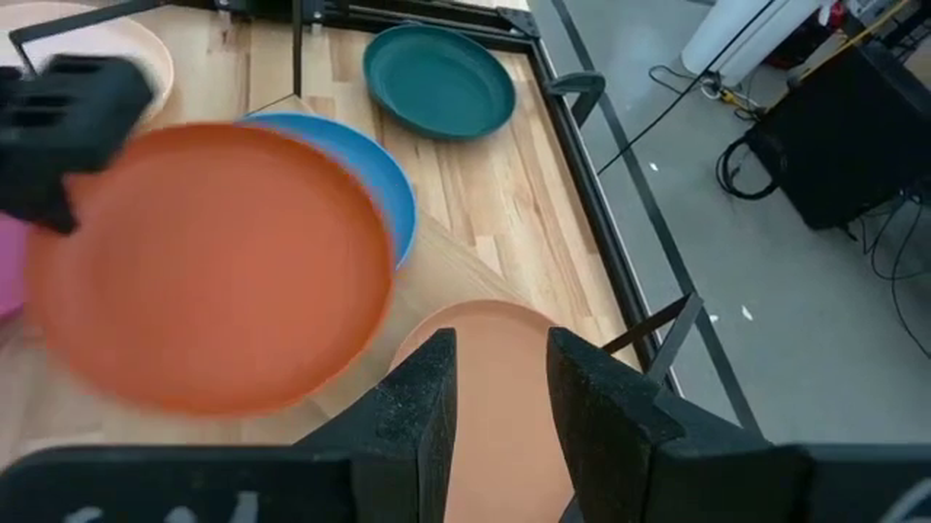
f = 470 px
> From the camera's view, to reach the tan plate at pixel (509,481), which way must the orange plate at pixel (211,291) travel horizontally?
right
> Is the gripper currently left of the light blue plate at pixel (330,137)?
no
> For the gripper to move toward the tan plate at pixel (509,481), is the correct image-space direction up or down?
down
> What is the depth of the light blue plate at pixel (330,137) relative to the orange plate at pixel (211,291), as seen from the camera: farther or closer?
farther
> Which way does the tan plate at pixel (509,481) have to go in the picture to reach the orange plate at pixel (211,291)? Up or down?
up
